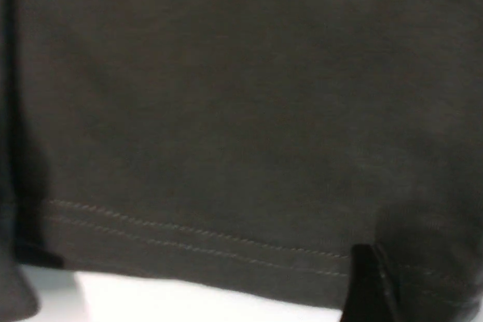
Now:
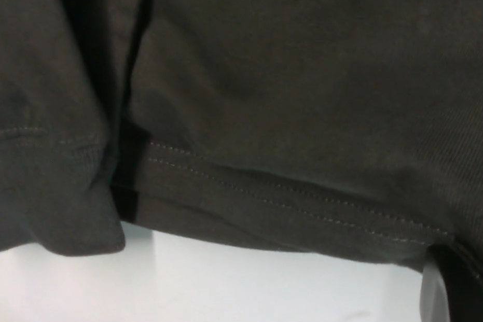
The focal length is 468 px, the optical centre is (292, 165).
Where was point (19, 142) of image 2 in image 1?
out of view
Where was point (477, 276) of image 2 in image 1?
on the gripper
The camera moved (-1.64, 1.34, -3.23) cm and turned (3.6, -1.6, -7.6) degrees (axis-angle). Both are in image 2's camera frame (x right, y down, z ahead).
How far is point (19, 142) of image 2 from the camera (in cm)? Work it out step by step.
Same point in image 1: out of view, so can't triangulate
Depth ≈ 17.2 cm
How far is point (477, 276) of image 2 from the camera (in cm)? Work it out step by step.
Same point in image 1: it moves with the camera, so can't triangulate
Depth ≈ 10.0 cm
